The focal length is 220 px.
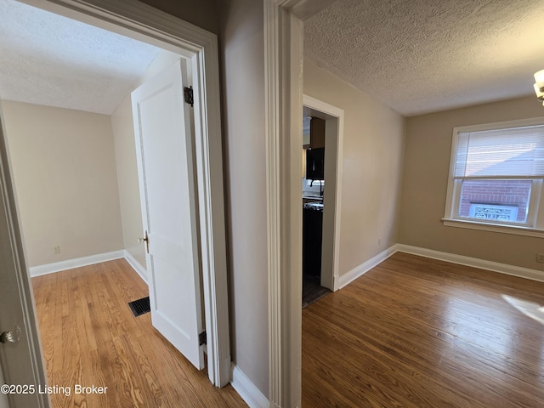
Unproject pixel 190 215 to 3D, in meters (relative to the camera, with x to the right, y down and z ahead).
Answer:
(-0.51, 0.07, 1.39)

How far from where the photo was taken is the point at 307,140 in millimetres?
4711

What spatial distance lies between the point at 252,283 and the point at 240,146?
78cm

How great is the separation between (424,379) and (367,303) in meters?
0.93

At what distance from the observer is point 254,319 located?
4.19 ft

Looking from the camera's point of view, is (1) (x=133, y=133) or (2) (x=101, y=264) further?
(2) (x=101, y=264)

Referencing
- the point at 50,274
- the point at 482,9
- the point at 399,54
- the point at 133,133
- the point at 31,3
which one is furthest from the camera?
the point at 50,274

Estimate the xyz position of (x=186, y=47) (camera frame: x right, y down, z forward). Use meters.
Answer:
(-0.44, -0.81, 1.13)

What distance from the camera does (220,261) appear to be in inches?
53.0

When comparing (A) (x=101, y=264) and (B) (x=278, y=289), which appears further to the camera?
(A) (x=101, y=264)

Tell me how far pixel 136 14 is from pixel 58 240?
3.75 metres

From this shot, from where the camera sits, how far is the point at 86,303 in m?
2.42

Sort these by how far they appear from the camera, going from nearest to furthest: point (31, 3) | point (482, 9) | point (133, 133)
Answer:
1. point (31, 3)
2. point (482, 9)
3. point (133, 133)

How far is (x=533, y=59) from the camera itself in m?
1.95

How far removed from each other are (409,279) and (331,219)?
1530 mm

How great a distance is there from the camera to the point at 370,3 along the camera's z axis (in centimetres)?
134

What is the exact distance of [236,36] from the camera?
3.72 ft

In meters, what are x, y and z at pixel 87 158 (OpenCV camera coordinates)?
(-2.86, -0.71, 3.41)

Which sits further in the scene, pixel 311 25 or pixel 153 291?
pixel 153 291

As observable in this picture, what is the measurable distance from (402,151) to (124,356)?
456cm

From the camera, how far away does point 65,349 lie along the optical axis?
1779 mm

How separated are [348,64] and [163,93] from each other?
165cm

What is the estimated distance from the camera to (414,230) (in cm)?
393
